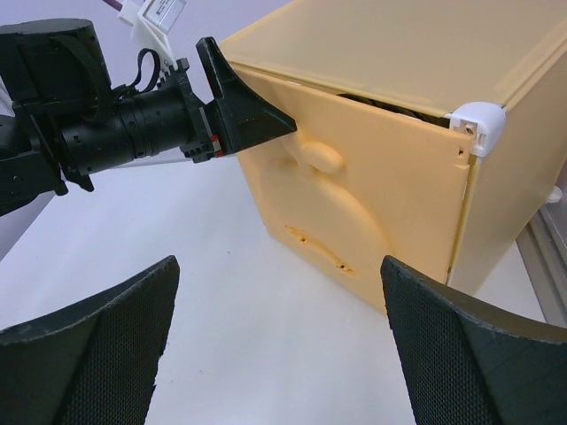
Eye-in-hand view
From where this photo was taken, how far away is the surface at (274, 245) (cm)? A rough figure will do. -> Approximately 66 cm.
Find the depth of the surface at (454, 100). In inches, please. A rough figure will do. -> Approximately 10 in.
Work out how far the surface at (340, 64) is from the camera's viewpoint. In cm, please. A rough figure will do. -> Approximately 33 cm.
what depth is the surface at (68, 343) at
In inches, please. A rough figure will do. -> Approximately 3 in.
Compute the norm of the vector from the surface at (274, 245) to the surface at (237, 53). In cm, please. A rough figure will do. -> Approximately 36 cm.
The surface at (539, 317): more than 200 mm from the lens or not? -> Yes.
